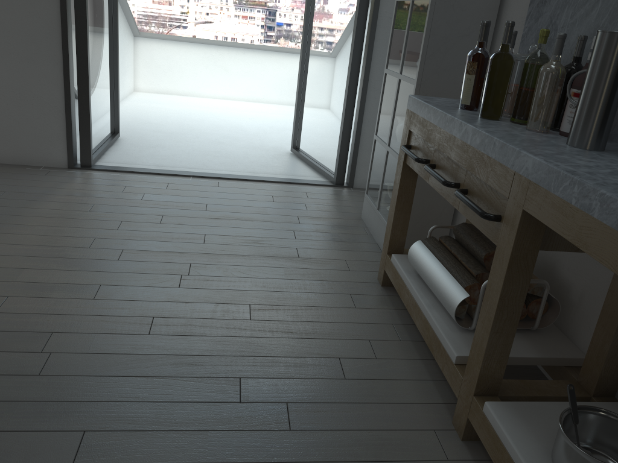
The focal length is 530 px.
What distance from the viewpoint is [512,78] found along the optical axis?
206cm

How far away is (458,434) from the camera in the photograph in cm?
178

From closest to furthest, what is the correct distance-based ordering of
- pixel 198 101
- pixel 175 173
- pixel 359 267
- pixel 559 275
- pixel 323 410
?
pixel 323 410
pixel 559 275
pixel 359 267
pixel 175 173
pixel 198 101

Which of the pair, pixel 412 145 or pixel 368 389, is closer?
pixel 368 389

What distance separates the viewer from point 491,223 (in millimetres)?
1666

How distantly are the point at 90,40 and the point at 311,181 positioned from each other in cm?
1862

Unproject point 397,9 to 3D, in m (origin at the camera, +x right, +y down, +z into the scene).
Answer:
(2.83, -6.57, 17.09)

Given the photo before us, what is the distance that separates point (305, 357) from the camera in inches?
82.5

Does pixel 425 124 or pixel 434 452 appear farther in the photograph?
pixel 425 124

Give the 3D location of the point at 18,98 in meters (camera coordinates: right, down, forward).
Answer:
(-2.06, -0.83, 3.79)

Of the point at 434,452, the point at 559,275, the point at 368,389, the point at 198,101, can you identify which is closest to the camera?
the point at 434,452

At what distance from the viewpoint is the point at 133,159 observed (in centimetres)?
441

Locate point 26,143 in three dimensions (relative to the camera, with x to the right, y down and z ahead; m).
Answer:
(-2.06, -0.53, 3.90)

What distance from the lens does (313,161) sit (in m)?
4.75

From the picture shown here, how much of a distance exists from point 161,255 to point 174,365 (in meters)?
0.95

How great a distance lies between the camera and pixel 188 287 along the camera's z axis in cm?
251

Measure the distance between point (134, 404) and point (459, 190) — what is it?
51.0 inches

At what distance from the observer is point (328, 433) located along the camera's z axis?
173cm

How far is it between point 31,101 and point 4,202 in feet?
3.08

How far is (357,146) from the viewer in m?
4.21

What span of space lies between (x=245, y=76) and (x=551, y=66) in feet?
21.0

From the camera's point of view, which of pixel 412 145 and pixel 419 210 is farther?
pixel 419 210

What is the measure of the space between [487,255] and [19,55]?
133 inches
